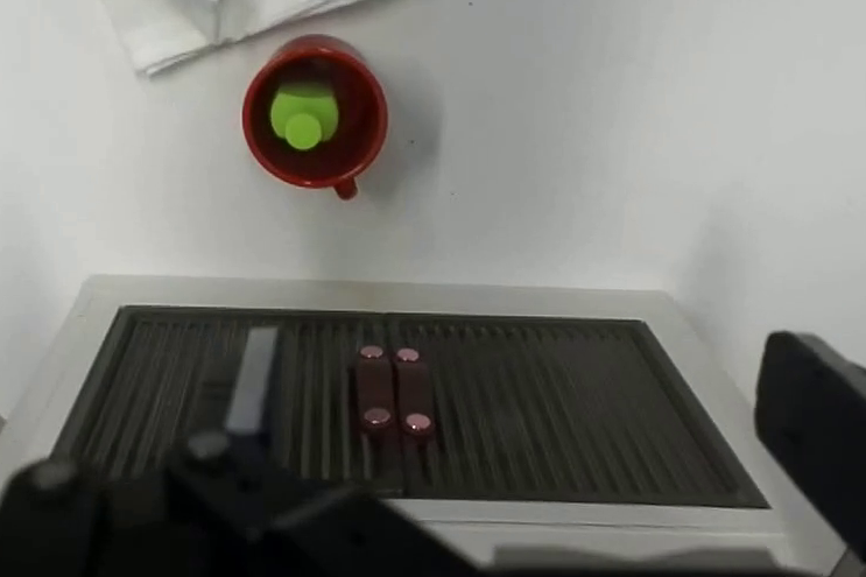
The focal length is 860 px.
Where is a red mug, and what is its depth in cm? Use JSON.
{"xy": [317, 56], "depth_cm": 53.9}
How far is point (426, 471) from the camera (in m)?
0.49
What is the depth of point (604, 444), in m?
0.51
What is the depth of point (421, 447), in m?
0.51
